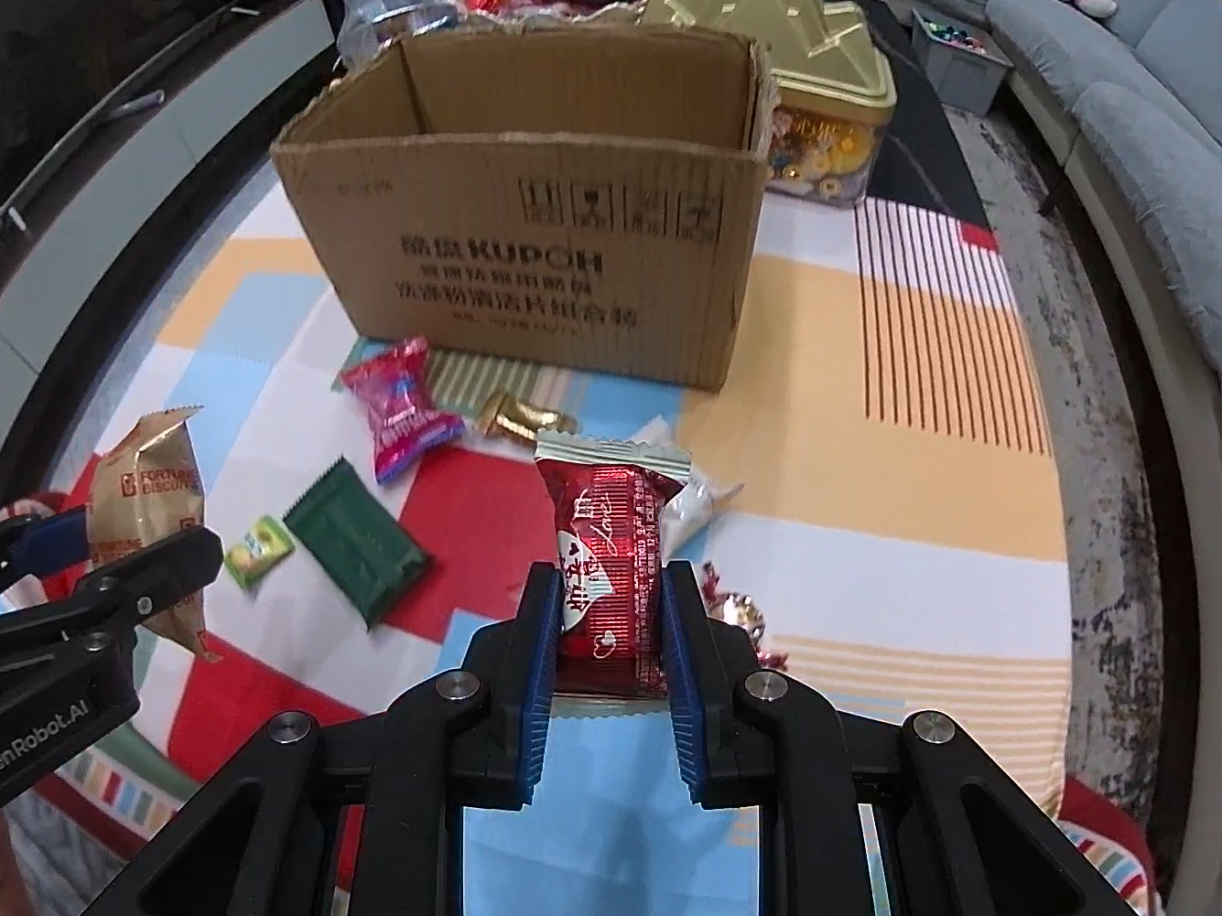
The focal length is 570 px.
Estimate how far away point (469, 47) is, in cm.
28.6
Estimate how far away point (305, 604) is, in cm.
26.3
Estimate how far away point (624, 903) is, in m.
0.185
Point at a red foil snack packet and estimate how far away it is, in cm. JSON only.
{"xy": [609, 488], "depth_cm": 11.9}
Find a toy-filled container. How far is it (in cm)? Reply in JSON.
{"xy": [838, 91], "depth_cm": 31.3}
